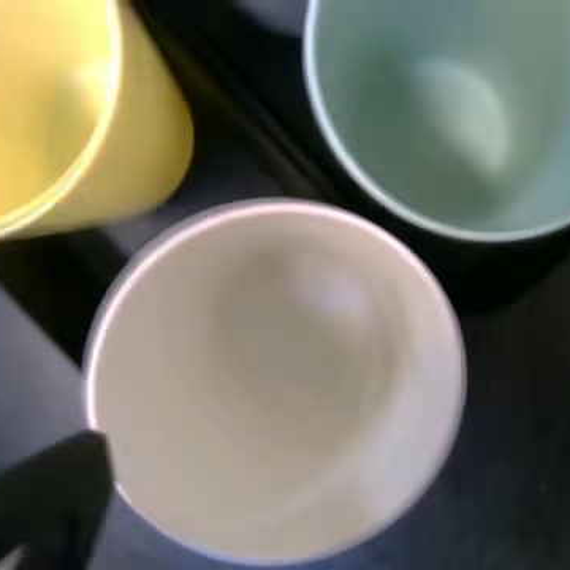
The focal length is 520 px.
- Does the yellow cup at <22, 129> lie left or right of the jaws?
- Left
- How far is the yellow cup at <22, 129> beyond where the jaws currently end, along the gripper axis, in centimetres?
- Roughly 10 cm
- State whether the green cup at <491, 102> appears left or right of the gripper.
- Right
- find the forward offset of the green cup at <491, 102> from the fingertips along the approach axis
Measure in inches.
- Roughly 5 in
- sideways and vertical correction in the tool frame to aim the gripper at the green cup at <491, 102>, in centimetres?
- Right 4 cm, up 5 cm
